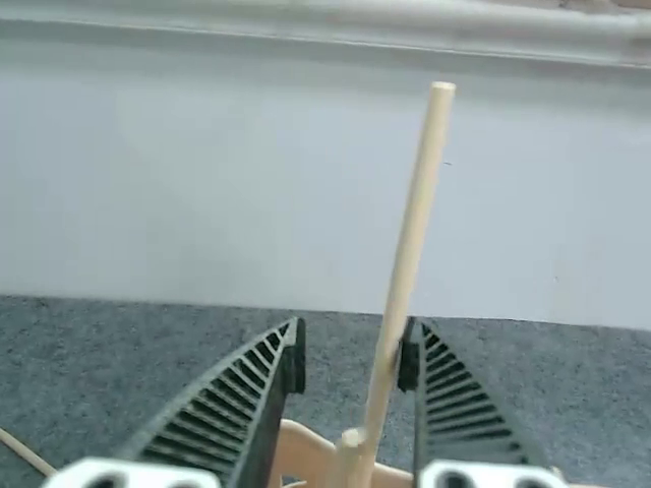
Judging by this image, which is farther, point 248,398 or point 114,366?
point 114,366

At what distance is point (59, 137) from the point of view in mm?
413

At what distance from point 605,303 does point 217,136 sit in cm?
42.8

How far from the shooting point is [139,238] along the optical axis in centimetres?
45.8

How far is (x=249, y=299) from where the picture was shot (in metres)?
0.49

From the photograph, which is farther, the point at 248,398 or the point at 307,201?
the point at 307,201

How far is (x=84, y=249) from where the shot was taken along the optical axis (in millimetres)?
464

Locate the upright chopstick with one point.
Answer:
[411, 223]

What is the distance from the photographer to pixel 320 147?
16.35 inches

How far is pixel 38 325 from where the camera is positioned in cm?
43.1

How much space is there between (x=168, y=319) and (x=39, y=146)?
19.4cm

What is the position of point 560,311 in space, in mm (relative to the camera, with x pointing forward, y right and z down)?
(495, 255, 77)

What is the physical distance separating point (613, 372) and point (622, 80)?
0.26 meters

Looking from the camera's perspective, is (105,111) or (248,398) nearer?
(248,398)

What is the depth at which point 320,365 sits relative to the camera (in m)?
0.41

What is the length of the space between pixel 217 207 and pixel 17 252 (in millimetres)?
212

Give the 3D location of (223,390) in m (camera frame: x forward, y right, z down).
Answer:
(0.100, -0.021, 0.032)

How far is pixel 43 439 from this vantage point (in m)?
0.33
